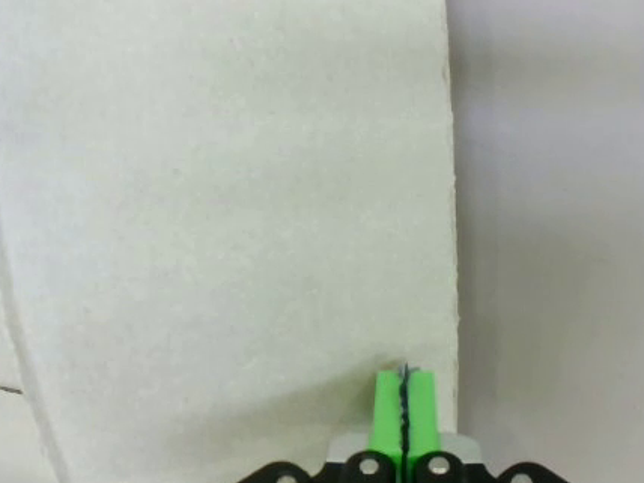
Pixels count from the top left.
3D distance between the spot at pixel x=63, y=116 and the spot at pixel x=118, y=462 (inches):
3.6
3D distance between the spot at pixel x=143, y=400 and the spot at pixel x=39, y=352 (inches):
1.2
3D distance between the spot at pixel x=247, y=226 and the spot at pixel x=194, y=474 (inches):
2.9
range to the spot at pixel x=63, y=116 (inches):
4.5
